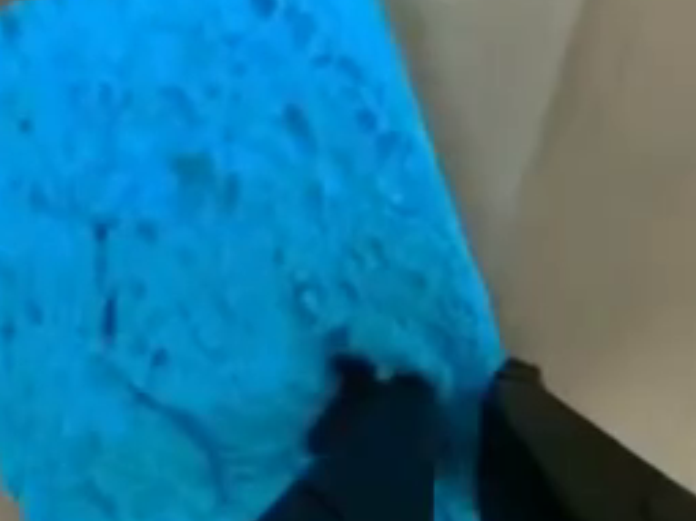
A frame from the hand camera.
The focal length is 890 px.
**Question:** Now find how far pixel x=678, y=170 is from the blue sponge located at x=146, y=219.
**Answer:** distance from the blue sponge located at x=146, y=219 to pixel x=678, y=170 is roughly 6.3 cm

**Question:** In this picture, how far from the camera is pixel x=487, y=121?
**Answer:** Along the camera's viewing axis, pixel x=487, y=121 is 10.7 cm out.

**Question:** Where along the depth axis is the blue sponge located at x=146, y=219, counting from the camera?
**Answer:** The camera is separated from the blue sponge located at x=146, y=219 by 9.7 cm.

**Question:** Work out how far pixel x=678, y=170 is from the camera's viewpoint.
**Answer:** Measured from the camera, pixel x=678, y=170 is 10.6 cm away.

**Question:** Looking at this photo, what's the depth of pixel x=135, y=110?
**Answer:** Seen from the camera, pixel x=135, y=110 lies at a depth of 9.4 cm.

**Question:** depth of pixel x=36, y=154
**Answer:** In this image, the depth of pixel x=36, y=154 is roughly 9.6 cm.

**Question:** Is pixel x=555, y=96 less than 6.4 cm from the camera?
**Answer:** No.

